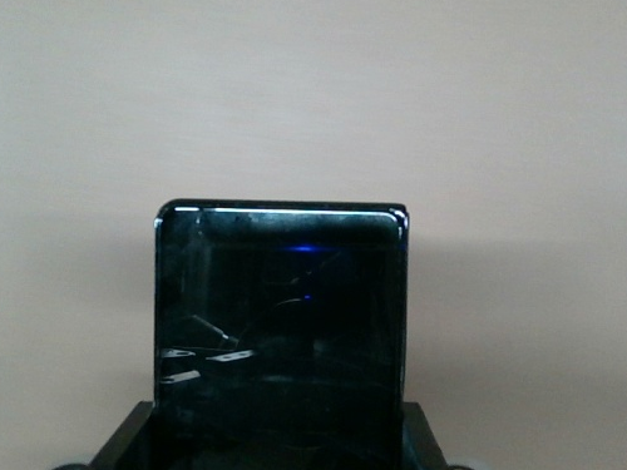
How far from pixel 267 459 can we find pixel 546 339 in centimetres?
16.1

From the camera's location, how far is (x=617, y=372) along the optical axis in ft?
0.78

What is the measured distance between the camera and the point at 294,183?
0.22 metres

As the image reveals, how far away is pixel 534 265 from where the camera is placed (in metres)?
0.23

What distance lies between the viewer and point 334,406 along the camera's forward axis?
0.13 metres

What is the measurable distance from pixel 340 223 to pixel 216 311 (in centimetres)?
4.1

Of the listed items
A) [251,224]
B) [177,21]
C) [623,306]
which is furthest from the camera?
[623,306]

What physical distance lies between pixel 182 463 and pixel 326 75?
0.539ft

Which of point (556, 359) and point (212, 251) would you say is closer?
point (212, 251)

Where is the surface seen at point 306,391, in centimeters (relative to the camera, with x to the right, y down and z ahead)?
(-0.2, 4.3, 13.3)

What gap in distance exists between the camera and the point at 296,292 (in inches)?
5.20

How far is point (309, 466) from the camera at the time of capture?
133 mm

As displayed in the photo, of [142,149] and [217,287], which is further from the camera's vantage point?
[142,149]

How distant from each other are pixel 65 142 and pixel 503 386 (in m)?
0.24

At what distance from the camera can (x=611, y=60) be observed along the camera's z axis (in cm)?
22.1

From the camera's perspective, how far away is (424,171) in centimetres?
22.4

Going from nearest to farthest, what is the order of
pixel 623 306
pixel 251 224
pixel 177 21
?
1. pixel 251 224
2. pixel 177 21
3. pixel 623 306

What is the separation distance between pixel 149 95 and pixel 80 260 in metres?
0.08

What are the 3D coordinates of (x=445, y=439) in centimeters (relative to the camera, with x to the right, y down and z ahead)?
(6.5, 10.1, 23.9)

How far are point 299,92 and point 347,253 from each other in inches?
4.42

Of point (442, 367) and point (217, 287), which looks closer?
point (217, 287)

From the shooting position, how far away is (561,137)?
22.4 centimetres

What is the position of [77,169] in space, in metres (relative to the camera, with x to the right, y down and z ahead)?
(-0.107, -0.030, 0.218)
